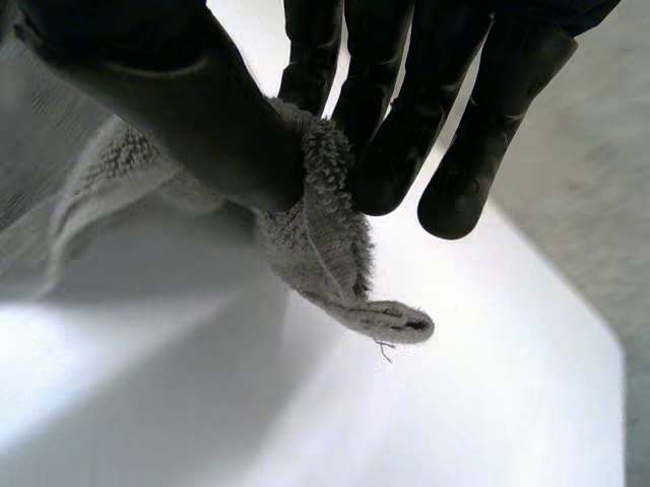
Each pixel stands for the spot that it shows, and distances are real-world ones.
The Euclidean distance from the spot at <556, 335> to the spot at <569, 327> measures 1.8in.
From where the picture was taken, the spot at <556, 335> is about 21.5in away.
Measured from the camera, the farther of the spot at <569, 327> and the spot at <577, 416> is the spot at <569, 327>.
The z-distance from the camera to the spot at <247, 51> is 20.8in.
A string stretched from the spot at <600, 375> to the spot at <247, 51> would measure 25.8in.
